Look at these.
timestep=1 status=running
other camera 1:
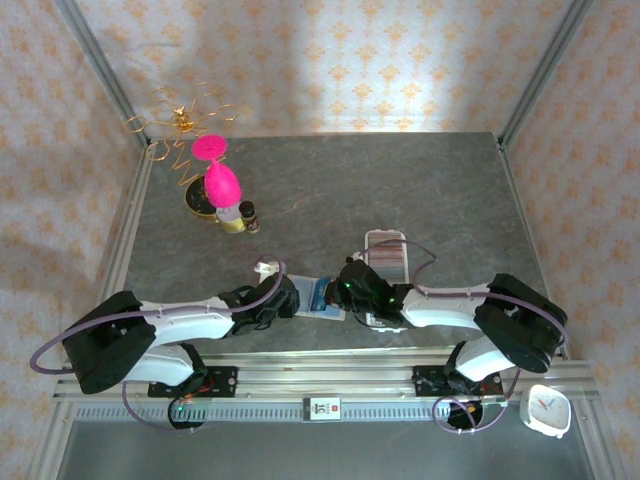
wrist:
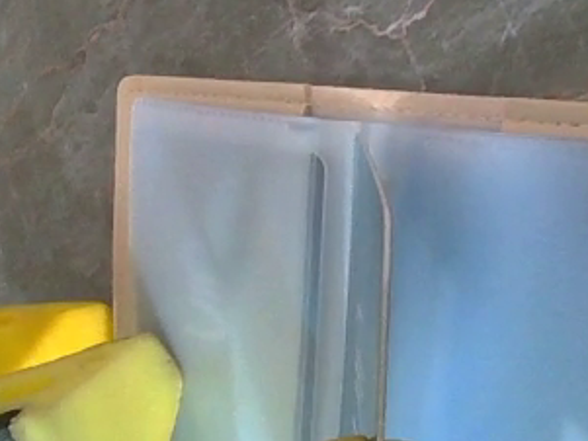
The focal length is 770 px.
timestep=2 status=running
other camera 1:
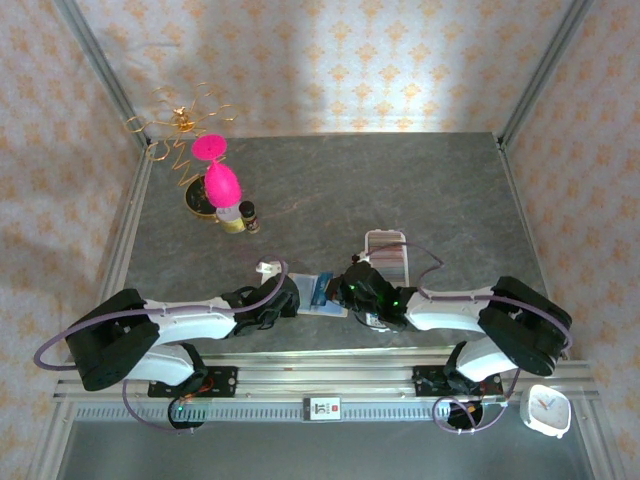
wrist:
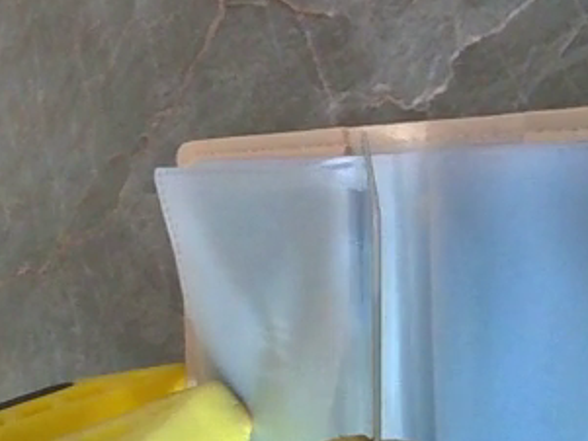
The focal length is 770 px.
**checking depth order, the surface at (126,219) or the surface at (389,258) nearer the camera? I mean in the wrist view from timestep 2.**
surface at (389,258)

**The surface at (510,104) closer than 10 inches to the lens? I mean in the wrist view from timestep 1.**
yes

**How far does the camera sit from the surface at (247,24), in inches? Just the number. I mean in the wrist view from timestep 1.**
6.4

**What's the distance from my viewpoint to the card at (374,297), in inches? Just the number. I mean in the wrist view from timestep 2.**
5.9

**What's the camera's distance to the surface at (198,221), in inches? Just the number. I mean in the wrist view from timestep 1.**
6.6

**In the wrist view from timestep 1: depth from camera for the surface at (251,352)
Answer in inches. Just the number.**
6.2

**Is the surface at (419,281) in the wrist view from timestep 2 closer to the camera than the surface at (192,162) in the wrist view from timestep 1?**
yes

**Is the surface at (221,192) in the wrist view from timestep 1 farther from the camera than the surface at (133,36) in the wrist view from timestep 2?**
no

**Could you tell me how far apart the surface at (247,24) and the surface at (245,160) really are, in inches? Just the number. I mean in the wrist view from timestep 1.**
1.2

